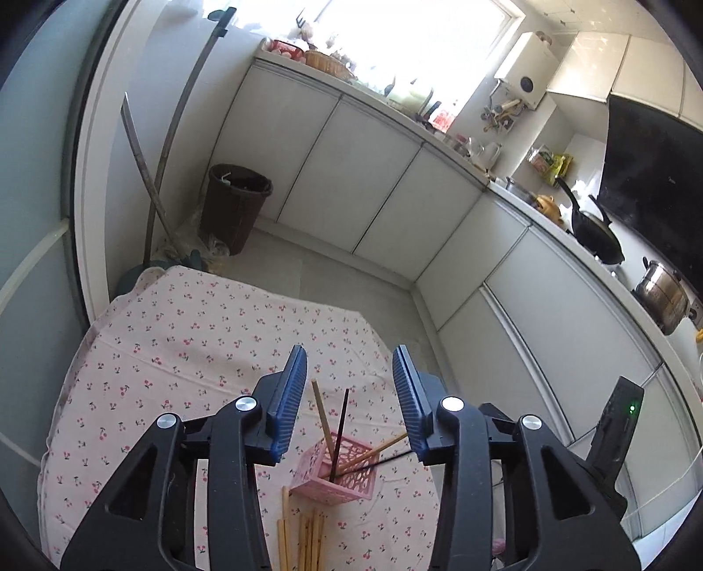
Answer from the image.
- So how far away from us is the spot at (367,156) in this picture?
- Approx. 1044 mm
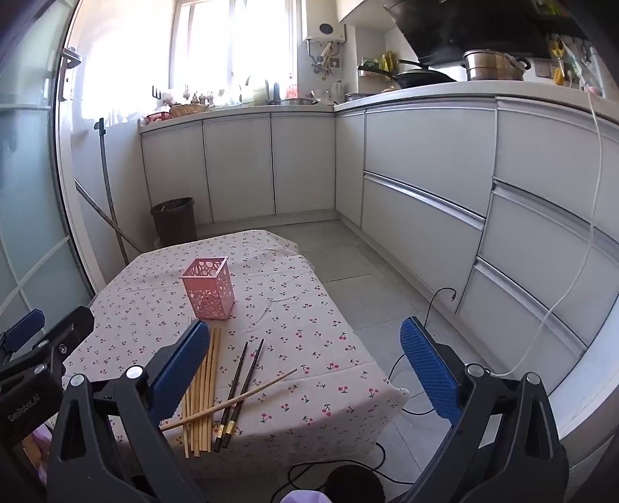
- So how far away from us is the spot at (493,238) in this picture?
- Approx. 475 mm
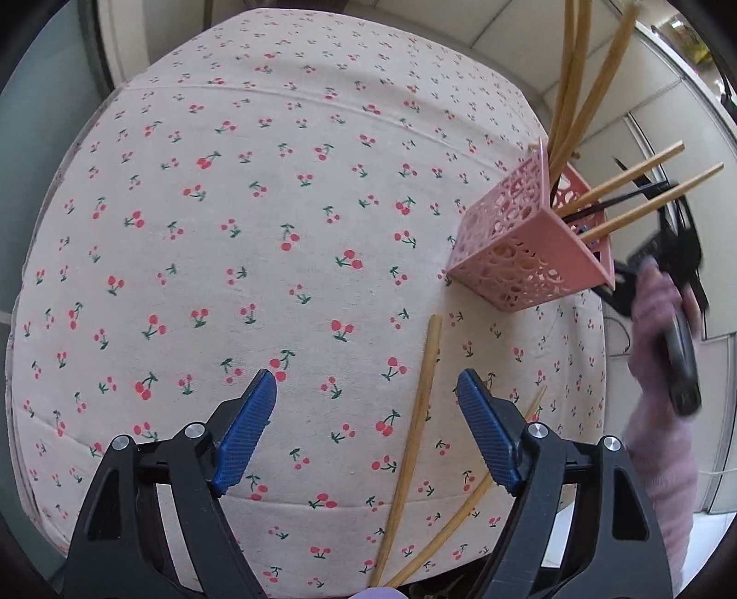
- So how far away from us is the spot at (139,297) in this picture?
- Approx. 131 mm
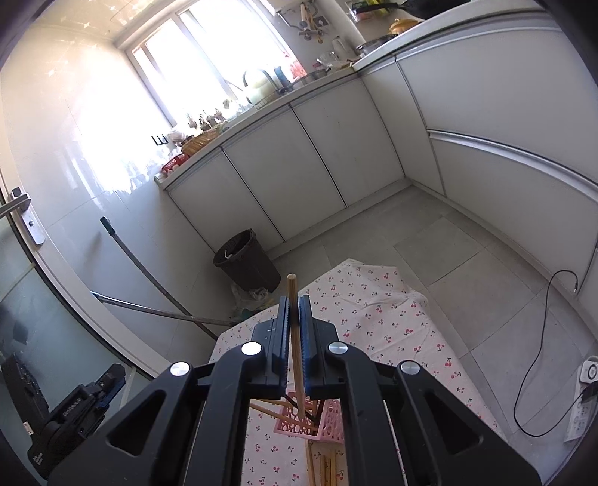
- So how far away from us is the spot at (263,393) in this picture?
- Approx. 62 mm
